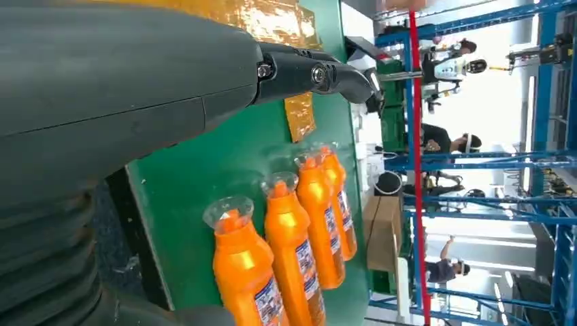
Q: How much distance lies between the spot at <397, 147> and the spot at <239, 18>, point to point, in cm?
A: approximately 229.7 cm
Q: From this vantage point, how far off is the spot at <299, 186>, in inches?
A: approximately 22.3 in
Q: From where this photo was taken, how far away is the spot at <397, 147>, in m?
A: approximately 2.534 m
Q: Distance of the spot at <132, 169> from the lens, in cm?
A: approximately 28.4 cm
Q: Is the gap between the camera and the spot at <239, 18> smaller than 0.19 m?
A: no
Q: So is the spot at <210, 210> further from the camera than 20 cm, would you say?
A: yes
